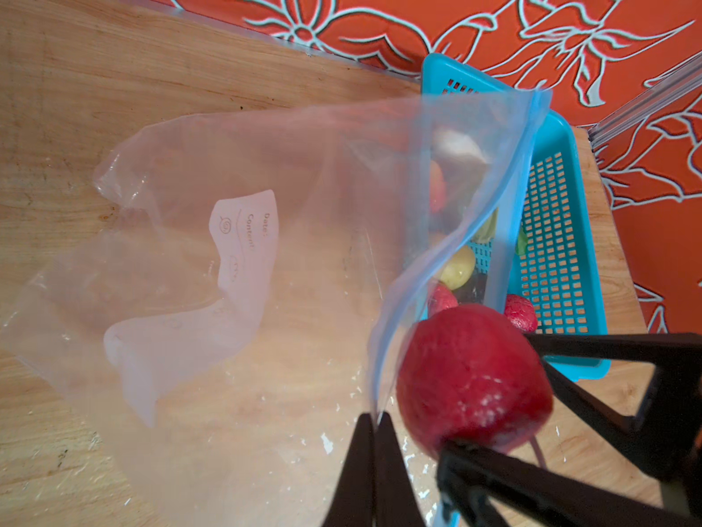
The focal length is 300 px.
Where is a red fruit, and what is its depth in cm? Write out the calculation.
Position in the image: (472, 383)
Opposite edges: (399, 410), (539, 356)
Size in the image = √((539 − 399)² + (410 − 356)²) = 150 px
Real size ≈ 5.6 cm
Depth = focal length × real size ÷ size in the image = 300 × 5.6 ÷ 150 = 11.2 cm
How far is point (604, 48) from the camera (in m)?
0.518
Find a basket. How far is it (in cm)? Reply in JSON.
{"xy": [556, 273], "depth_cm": 42.2}
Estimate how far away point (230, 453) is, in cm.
27.9
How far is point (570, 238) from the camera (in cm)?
41.6
